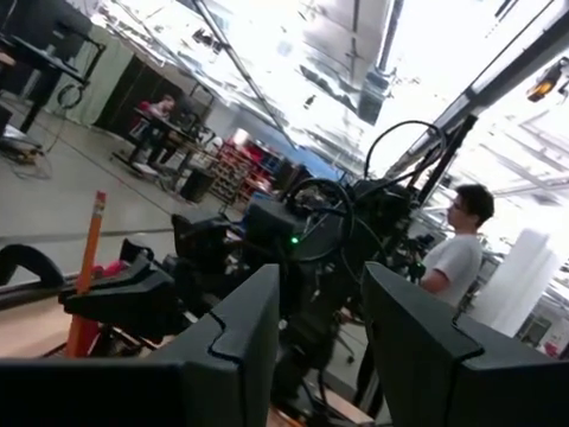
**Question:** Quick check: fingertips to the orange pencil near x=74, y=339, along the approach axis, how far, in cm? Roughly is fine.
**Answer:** 19

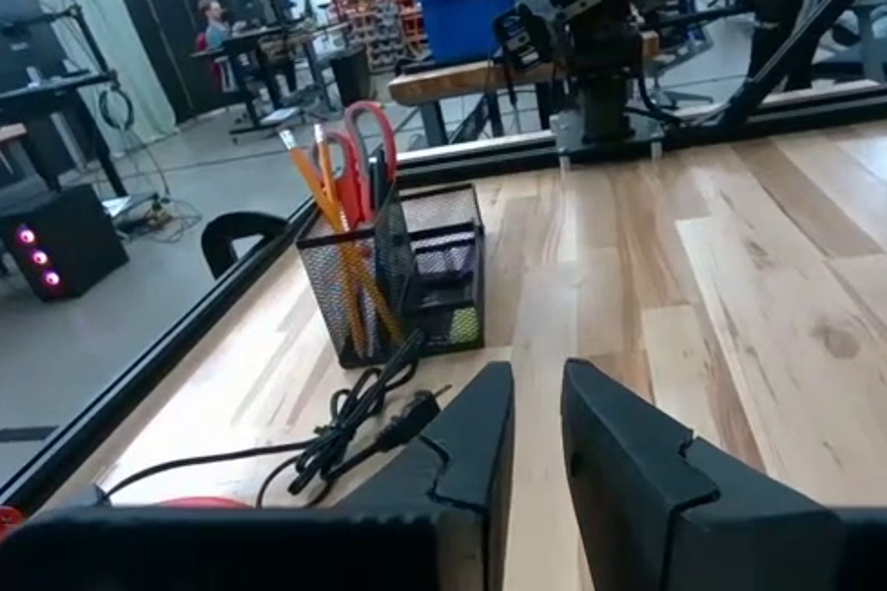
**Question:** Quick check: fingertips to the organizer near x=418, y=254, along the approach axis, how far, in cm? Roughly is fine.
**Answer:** 37

